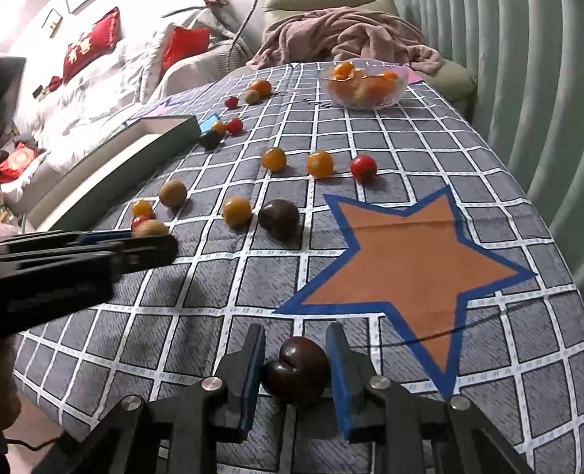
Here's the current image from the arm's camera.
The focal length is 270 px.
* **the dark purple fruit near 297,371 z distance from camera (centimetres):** 9.6
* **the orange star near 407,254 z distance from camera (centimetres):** 15.7
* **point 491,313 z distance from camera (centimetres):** 11.7
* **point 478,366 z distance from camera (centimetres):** 10.0
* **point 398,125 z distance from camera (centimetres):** 28.6
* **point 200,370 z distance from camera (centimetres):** 12.6
